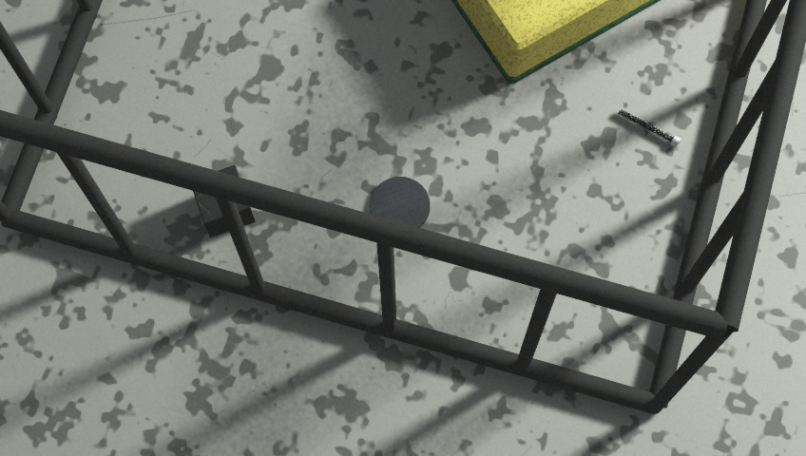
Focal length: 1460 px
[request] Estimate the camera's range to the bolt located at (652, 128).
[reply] ~58.4 cm.
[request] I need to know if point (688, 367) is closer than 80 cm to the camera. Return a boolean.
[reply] True
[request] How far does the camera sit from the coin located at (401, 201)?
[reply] ~57.7 cm.
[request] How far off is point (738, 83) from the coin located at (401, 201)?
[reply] ~14.3 cm.
